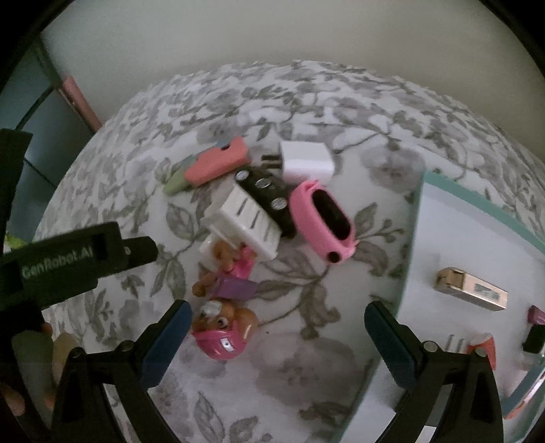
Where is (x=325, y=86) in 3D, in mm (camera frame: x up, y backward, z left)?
(240, -257, -77)

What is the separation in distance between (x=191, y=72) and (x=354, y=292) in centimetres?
66.1

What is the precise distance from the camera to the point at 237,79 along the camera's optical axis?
31.7 cm

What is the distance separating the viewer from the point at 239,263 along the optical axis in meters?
0.134

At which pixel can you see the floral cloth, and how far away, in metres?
[307, 102], 0.239 metres

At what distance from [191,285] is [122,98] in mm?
1074

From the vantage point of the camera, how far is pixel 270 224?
148 millimetres

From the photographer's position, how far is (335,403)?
11.0cm

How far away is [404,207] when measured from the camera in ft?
0.525

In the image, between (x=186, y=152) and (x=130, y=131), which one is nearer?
(x=186, y=152)

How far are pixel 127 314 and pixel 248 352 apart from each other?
131mm

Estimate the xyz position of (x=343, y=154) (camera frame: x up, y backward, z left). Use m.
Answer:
(0.087, -0.192, -0.068)

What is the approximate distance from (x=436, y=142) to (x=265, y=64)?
14.76 inches

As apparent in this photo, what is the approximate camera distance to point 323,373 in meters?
0.122

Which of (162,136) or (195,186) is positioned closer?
(195,186)

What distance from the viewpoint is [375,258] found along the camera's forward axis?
0.148m

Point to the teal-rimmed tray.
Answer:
(477,199)

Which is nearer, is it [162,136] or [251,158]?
[251,158]

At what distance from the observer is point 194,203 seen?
199 millimetres
